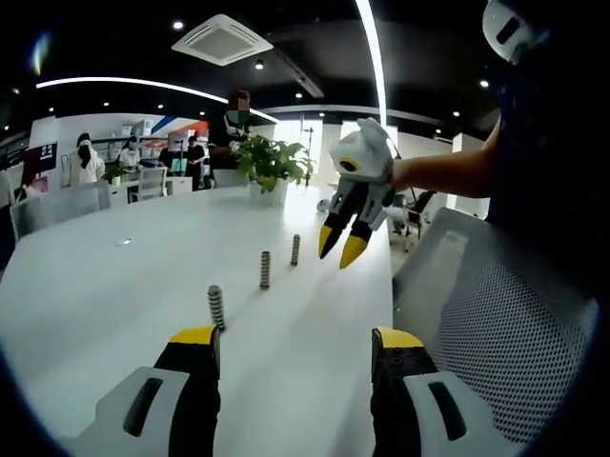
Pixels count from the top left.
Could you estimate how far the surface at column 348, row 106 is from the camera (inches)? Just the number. 155
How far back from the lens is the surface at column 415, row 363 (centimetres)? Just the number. 6
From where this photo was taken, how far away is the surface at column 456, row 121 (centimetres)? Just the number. 303
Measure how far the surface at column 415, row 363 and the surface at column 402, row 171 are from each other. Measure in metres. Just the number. 0.29
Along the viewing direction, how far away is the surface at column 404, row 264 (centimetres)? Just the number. 36
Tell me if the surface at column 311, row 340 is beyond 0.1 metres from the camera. Yep
